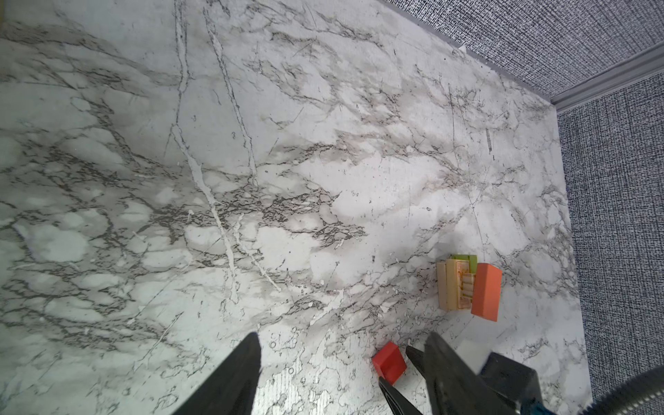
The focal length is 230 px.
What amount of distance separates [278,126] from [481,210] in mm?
342

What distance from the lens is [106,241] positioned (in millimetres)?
176

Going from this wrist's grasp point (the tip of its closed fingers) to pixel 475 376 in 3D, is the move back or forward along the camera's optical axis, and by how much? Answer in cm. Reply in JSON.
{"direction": "back", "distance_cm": 2.5}

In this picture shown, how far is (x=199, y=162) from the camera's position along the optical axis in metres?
0.210

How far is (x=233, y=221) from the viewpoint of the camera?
0.217 meters

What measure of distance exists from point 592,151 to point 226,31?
78.9 centimetres

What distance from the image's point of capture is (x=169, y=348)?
18.5 cm

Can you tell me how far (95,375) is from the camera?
0.539 feet

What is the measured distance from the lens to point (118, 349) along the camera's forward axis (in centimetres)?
17.1

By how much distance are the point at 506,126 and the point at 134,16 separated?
563 mm

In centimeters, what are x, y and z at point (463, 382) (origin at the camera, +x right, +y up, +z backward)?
(3.5, -4.5, -6.6)

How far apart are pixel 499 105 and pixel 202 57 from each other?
501mm

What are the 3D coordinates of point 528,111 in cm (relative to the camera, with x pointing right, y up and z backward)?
(40.6, 20.5, -50.5)

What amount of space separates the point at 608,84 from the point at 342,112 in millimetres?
676

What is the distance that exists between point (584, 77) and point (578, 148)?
0.152 meters

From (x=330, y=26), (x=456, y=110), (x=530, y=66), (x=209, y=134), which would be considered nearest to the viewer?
(x=209, y=134)

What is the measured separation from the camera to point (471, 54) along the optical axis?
17.48 inches

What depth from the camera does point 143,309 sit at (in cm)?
18.0

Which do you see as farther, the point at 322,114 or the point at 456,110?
the point at 456,110

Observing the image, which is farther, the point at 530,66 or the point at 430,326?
the point at 530,66

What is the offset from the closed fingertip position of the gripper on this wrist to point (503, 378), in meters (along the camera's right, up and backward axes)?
(0.101, -0.046, -0.050)

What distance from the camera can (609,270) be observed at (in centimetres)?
50.8

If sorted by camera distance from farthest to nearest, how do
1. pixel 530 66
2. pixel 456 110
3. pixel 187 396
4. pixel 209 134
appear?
pixel 530 66
pixel 456 110
pixel 209 134
pixel 187 396

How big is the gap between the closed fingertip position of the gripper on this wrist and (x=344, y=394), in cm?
19.7

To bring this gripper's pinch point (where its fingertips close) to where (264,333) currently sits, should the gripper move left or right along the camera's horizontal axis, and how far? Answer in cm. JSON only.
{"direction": "left", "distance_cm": 7.2}

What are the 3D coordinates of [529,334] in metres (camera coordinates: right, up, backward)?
(0.330, -0.200, -0.408)
